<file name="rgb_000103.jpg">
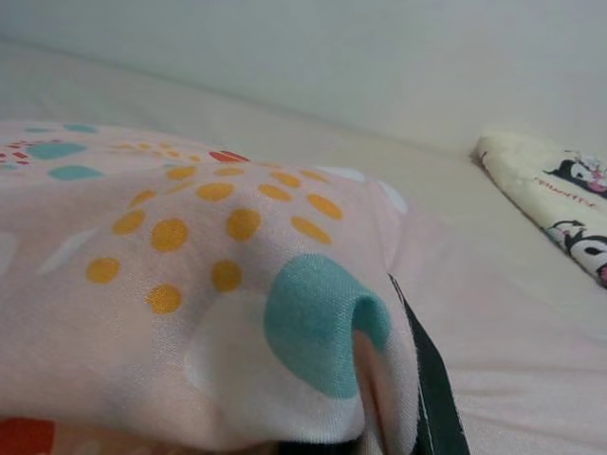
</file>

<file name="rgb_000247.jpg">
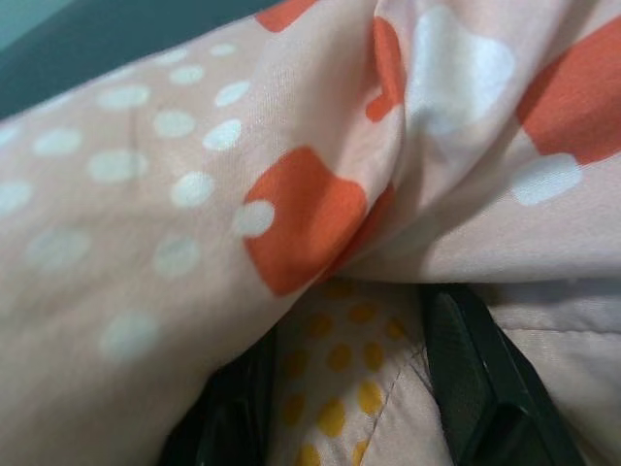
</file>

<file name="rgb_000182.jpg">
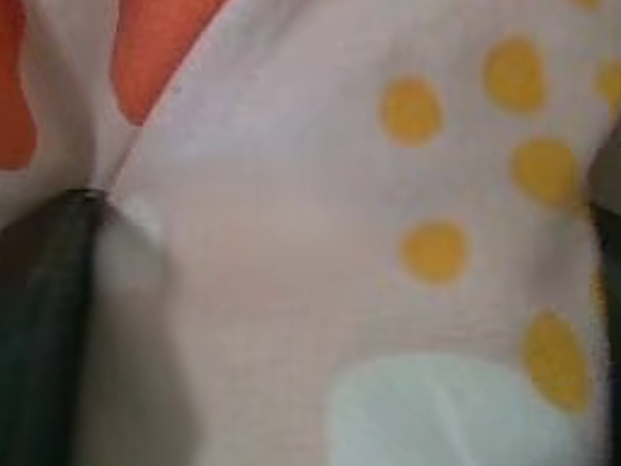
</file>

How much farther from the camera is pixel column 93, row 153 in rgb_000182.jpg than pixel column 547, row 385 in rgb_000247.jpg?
0.024 m.

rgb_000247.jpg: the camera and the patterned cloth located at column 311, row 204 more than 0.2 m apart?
No.

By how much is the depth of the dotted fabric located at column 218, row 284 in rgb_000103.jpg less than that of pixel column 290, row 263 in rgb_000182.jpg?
0.024 m.

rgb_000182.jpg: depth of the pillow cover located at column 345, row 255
~0.086 m.

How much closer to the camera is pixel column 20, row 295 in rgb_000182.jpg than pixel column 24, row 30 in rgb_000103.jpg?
0.758 m.

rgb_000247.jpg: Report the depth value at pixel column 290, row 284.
~0.063 m.

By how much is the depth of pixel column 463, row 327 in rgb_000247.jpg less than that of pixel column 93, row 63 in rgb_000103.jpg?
0.788 m.

